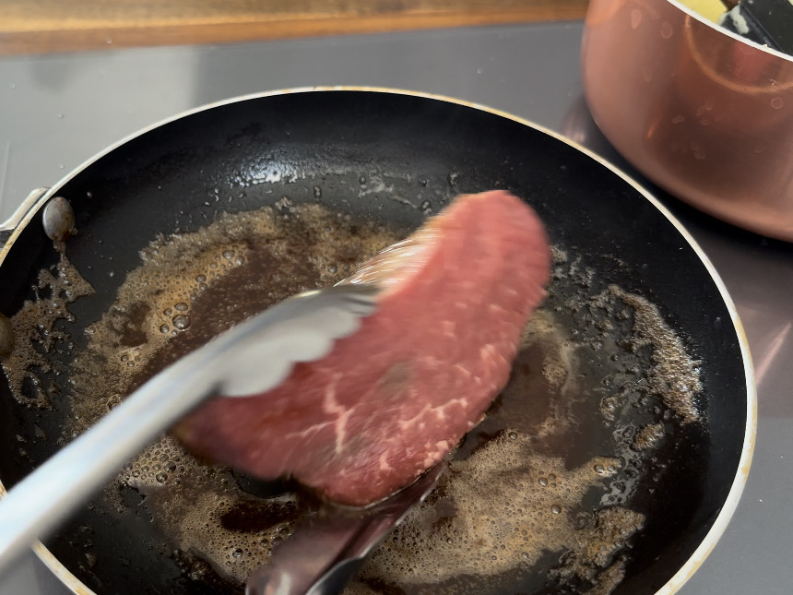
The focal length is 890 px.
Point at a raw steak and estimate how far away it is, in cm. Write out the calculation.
Location: (396, 362)
Opposite edges: (257, 476), (542, 232)
Apparent span = sqrt((542 - 257)^2 + (476 - 232)^2) = 375 px
Physical span ≈ 13.9 cm
Distance = focal length * physical span / apparent span = 890 * 13.9 / 375 = 33.0 cm
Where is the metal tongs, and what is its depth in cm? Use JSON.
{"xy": [162, 410], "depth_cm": 25.5}
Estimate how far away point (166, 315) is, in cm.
38.6
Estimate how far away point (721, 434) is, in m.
0.331
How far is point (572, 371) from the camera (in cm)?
37.2
